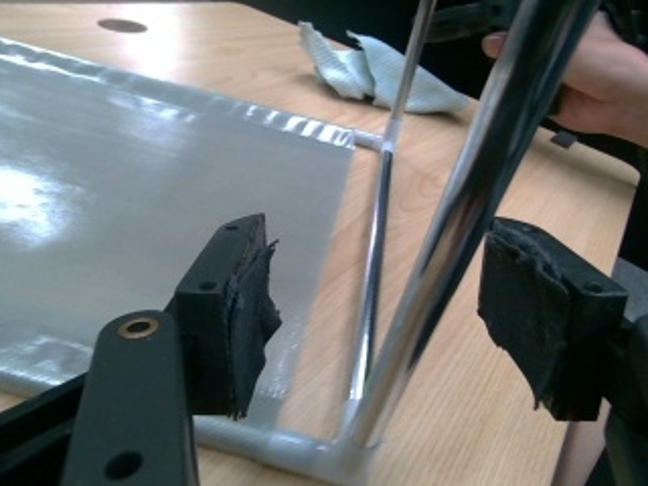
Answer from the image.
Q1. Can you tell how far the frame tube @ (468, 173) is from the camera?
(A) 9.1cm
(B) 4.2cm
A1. (A) 9.1cm

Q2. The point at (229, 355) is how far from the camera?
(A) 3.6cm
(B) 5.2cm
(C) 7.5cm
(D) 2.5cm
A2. (C) 7.5cm

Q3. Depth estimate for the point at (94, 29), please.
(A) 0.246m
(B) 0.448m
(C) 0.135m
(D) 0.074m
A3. (B) 0.448m

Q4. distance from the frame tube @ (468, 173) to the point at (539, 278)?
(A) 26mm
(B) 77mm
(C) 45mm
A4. (A) 26mm

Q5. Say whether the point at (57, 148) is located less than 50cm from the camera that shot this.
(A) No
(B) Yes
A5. (B) Yes

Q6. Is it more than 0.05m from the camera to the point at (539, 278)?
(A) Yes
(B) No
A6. (A) Yes

